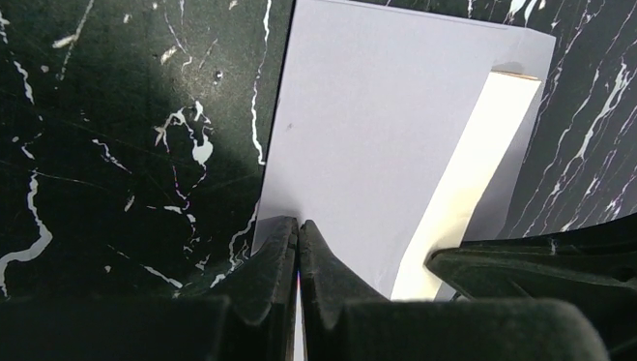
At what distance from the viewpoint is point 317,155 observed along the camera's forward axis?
0.138m

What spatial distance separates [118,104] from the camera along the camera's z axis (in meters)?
0.095

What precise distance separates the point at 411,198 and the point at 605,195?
11.12 inches

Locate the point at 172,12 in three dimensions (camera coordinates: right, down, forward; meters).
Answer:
(-0.033, -0.038, 0.091)

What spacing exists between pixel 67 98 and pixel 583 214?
389 mm

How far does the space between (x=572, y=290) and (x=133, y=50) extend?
20.3 cm

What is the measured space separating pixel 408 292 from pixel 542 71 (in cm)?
12.8

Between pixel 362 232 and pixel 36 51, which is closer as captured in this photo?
pixel 36 51

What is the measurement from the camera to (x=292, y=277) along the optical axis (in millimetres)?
115

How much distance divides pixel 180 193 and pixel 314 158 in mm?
45

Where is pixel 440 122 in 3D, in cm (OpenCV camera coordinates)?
(4.8, -2.3, 16.6)

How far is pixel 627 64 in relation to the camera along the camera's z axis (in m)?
0.248

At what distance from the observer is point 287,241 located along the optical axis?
0.390 feet

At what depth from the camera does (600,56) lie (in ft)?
0.733

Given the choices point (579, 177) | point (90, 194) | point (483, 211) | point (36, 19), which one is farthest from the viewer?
point (579, 177)

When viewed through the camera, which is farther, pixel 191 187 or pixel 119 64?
pixel 191 187

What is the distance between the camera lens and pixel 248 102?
0.375 ft

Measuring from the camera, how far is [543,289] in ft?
0.652

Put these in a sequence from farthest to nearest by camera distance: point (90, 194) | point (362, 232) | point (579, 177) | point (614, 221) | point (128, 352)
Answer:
1. point (579, 177)
2. point (614, 221)
3. point (362, 232)
4. point (90, 194)
5. point (128, 352)

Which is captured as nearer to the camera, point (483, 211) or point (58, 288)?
point (58, 288)

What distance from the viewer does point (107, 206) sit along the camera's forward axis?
0.350 feet

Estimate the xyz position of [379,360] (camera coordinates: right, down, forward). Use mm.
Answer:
(5, 13, 31)

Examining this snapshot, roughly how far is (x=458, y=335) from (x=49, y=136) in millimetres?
93
